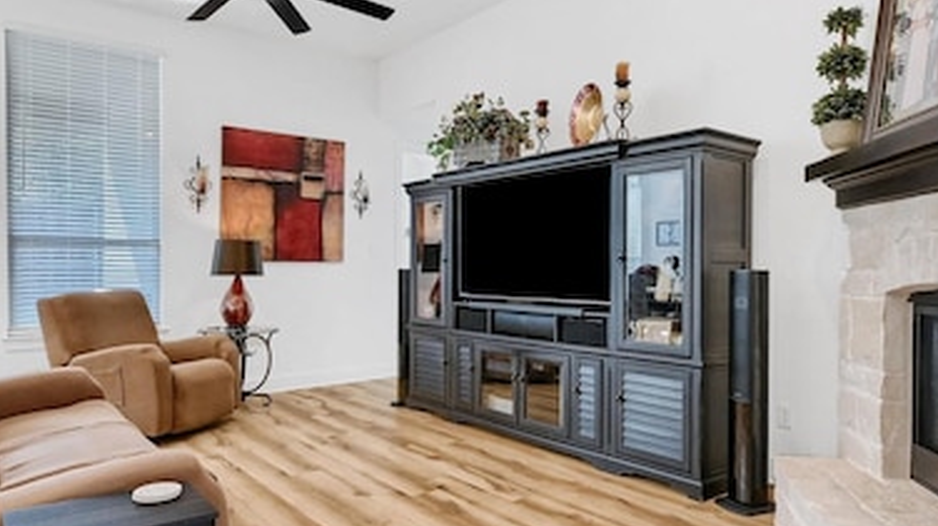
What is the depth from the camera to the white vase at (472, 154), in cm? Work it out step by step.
Edge pixels: (451, 157), (501, 149)
Actual size across the line of sight ≈ 34.6 cm
Size in pixels = √((501 - 451)² + (157 - 149)²) = 51 px
Focal length ≈ 660 px
Distance = focal length · actual size / size in pixels = 660 · 34.6 / 51 = 447.8 cm
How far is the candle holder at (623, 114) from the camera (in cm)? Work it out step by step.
Edge pixels: (621, 80), (625, 140)
Actual size across the line of sight ≈ 34.4 cm
Size in pixels = √((625 - 621)² + (140 - 80)²) = 60 px
Distance = focal length · actual size / size in pixels = 660 · 34.4 / 60 = 378.4 cm
